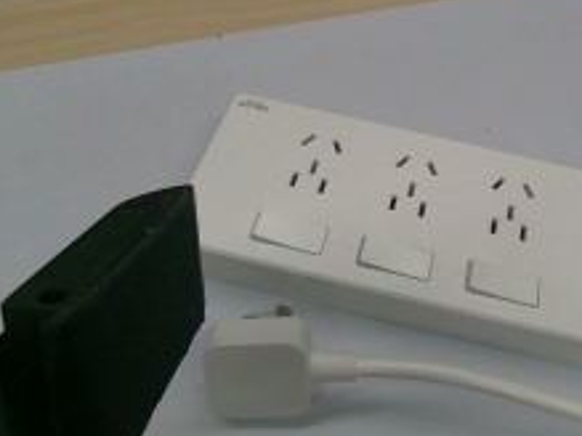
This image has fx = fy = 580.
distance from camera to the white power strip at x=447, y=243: 9 inches
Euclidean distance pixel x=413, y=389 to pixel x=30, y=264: 7 inches
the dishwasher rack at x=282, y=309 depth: dishwasher rack not visible
